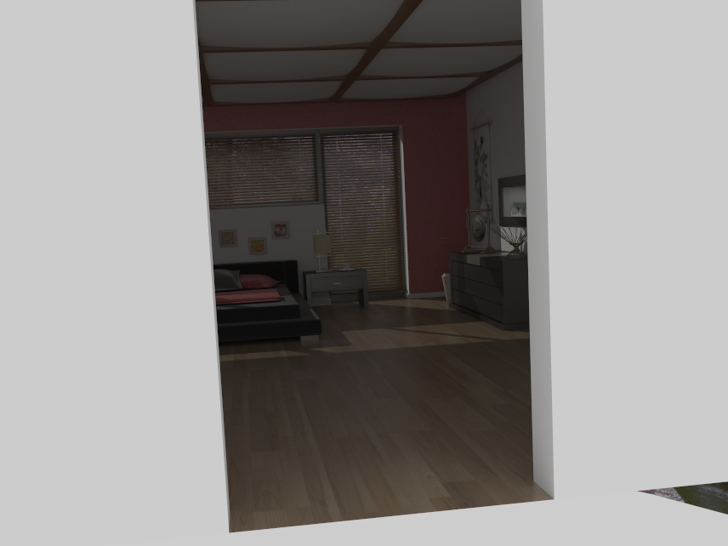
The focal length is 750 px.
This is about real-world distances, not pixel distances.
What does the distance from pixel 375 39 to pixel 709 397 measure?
3789mm

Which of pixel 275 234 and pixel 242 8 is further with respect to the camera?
pixel 275 234

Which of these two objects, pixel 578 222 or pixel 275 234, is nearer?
pixel 578 222

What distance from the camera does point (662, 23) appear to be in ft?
9.00

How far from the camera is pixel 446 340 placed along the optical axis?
6247 millimetres

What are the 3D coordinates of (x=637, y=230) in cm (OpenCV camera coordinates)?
(100, -16, 279)

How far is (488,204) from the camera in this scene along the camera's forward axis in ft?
28.0

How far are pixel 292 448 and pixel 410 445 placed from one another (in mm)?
554

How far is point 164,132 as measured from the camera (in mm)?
2491

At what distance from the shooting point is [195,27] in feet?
8.30

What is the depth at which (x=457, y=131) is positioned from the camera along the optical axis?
920 centimetres

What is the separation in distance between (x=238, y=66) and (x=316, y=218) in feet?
9.48

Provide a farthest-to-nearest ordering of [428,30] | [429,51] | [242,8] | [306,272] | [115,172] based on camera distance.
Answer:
[306,272]
[429,51]
[428,30]
[242,8]
[115,172]

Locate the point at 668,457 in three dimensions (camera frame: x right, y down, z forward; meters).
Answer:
(1.15, 0.70, 2.88)

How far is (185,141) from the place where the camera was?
2505 millimetres

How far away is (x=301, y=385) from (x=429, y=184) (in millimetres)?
4846

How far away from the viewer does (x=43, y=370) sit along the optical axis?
248 cm

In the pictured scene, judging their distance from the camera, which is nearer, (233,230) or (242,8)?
(242,8)

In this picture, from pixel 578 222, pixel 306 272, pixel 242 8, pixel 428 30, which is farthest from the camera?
pixel 306 272

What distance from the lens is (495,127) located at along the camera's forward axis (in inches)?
324

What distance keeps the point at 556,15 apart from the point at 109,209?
5.51 feet

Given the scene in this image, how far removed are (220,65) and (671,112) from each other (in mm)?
4290

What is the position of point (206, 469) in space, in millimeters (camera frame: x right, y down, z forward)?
(-549, 685, 2596)
